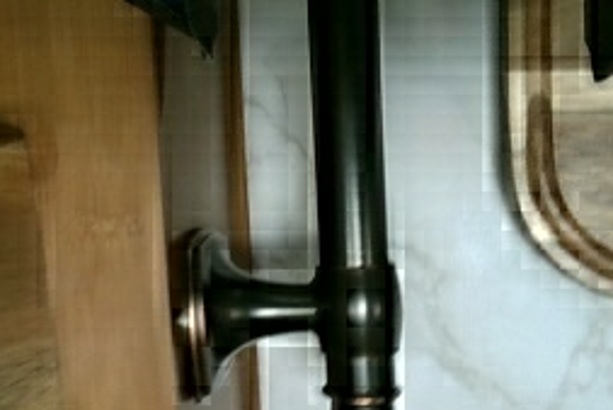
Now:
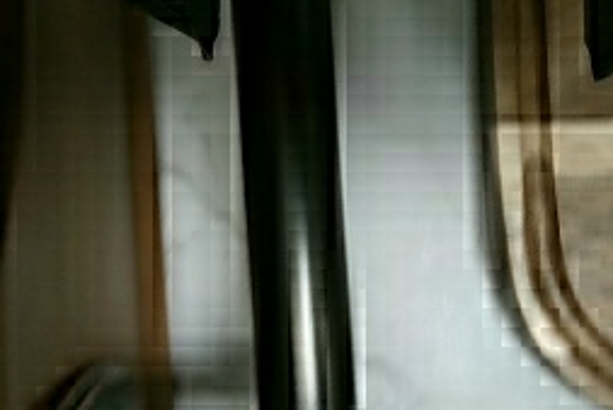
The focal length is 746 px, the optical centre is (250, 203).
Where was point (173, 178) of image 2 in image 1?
[252, 108]
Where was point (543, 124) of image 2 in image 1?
[545, 73]
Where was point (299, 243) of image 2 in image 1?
[350, 143]
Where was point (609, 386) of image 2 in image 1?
[586, 267]
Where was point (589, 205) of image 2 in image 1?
[578, 133]
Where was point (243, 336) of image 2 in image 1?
[307, 229]
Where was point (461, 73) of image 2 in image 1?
[482, 27]
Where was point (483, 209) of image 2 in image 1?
[497, 135]
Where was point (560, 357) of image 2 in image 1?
[548, 243]
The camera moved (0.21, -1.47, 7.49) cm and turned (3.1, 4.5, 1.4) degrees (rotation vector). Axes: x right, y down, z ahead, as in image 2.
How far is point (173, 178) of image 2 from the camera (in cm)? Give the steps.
Match in image 1: (252, 108)
Lens distortion: small
With the camera's turn undone = (252, 108) rotated by (-3.1, -4.5, -1.4) degrees = (192, 149)
Disparity in y = 149 - 178 = -29 px
Pixels from centre = 149 - 203 = -54 px
Depth = (focal length * move down - pixels from centre * move ahead) / disparity = (746 * (-1.47) - (-54) * 7.49) / (-29) = (-1096.62 - (-404.46)) / (-29) = -692.16 / (-29) = 23.9 cm
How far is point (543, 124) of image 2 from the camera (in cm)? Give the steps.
Match in image 1: (545, 73)
Lens distortion: small
With the camera's turn undone = (545, 73) rotated by (-3.1, -4.5, -1.4) degrees = (474, 111)
Disparity in x = 474 - 543 = -69 px
Pixels from centre = 474 - 250 = 224 px
Depth = (focal length * move right - pixels from centre * move ahead) / disparity = (746 * 0.21 - 224 * 7.49) / (-69) = (156.66 - 1677.76) / (-69) = -1521.1 / (-69) = 22.0 cm
